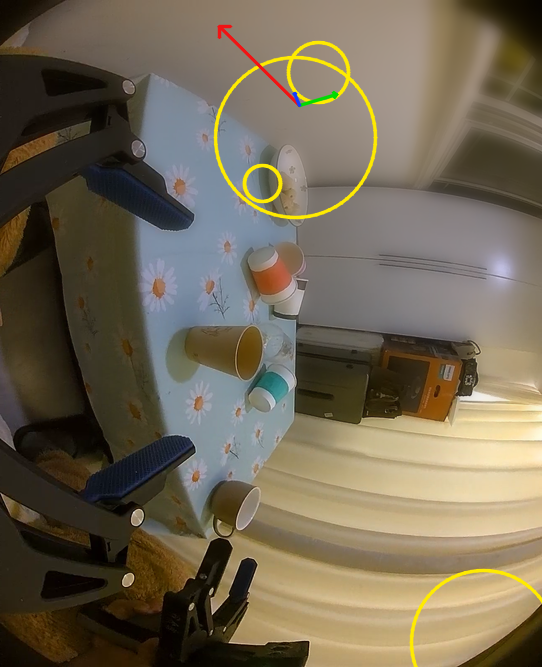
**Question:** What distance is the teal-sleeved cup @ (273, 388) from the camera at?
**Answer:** Approximately 515 millimetres

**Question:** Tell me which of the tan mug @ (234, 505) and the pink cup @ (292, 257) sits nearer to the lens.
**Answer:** The tan mug

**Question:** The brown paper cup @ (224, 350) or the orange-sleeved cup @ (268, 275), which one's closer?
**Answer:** The brown paper cup

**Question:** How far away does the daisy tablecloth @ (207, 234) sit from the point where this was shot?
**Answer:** Approximately 346 millimetres

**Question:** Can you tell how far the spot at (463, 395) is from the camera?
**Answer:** Approximately 1256 millimetres

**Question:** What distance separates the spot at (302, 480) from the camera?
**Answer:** Approximately 1095 millimetres

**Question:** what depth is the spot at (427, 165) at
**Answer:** Approximately 878 millimetres

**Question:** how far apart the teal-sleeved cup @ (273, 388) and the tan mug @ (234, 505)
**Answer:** Approximately 246 millimetres

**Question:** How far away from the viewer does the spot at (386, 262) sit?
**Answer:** Approximately 1537 millimetres

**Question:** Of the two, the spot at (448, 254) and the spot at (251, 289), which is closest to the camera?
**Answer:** The spot at (251, 289)

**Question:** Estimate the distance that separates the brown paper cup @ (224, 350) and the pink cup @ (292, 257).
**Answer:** Approximately 300 millimetres

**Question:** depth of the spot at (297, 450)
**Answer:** Approximately 1316 millimetres

